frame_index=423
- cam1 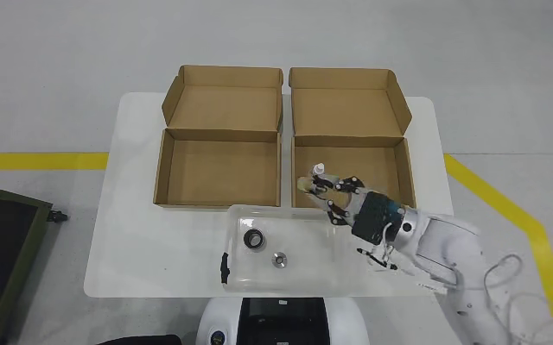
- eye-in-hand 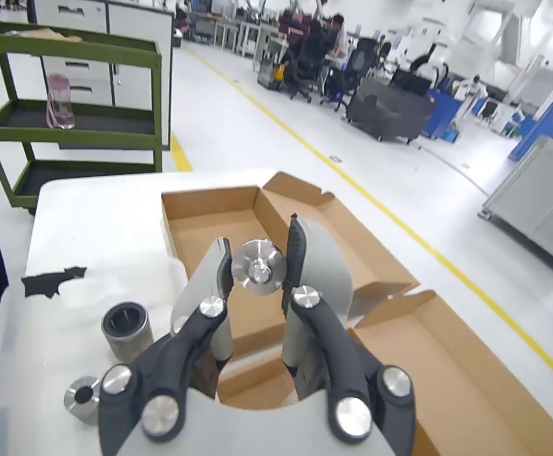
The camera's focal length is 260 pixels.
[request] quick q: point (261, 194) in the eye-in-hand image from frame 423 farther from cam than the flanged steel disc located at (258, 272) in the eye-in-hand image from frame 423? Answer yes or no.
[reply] Yes.
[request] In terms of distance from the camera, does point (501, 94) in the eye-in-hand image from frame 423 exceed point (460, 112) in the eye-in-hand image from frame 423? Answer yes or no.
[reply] Yes.
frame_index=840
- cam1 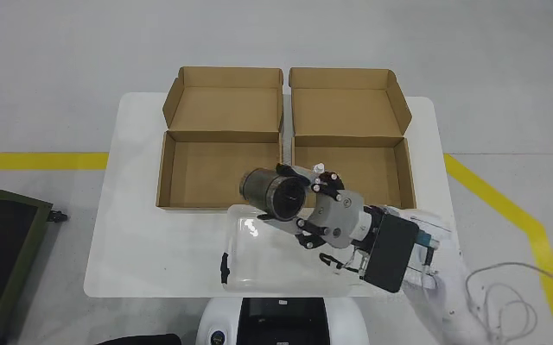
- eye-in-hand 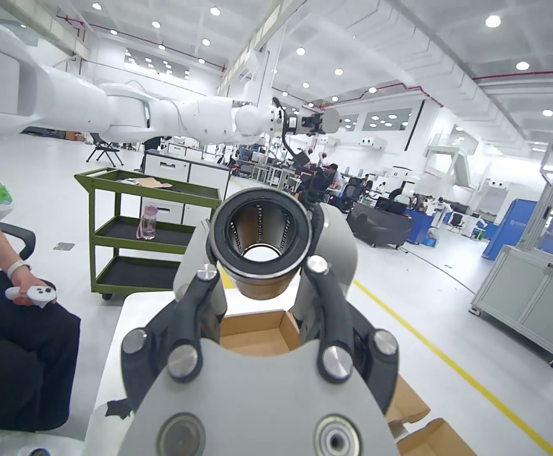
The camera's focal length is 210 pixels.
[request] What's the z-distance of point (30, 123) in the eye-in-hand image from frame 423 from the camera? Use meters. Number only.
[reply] 1.01
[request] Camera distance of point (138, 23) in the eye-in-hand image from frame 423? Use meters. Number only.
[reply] 1.40
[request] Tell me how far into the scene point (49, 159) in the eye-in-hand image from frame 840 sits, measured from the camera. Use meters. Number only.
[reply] 3.69
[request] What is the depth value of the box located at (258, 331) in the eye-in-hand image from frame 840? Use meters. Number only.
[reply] 0.57
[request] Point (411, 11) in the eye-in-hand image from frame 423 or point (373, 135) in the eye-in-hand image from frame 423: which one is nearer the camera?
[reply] point (373, 135) in the eye-in-hand image from frame 423
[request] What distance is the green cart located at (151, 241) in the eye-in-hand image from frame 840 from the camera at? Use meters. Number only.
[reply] 1.25
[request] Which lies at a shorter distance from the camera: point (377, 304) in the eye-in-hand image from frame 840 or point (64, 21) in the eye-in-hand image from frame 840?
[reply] point (377, 304) in the eye-in-hand image from frame 840
